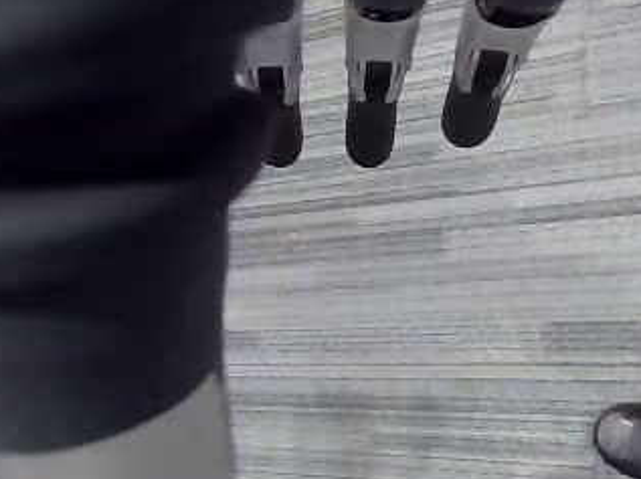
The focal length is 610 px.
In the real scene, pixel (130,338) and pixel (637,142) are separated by 67.1 cm, point to point.
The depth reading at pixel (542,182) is 65.9 cm.
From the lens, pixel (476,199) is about 68.6 cm away.
